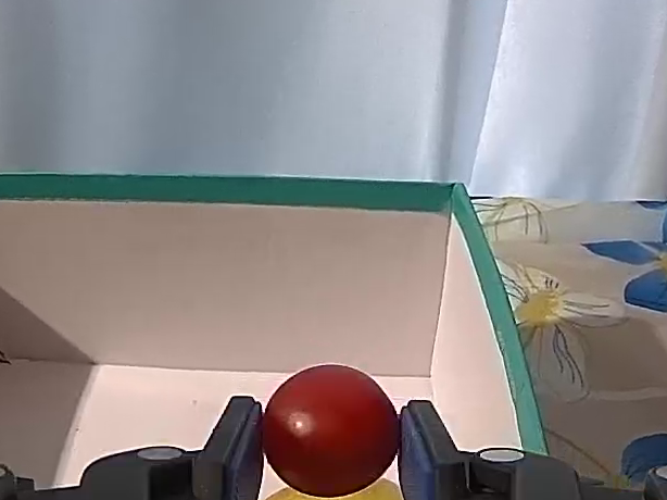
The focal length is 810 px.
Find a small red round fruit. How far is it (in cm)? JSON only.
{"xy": [331, 432], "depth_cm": 13.2}
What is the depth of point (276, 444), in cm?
13.4
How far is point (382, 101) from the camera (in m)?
0.536
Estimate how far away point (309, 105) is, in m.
0.532
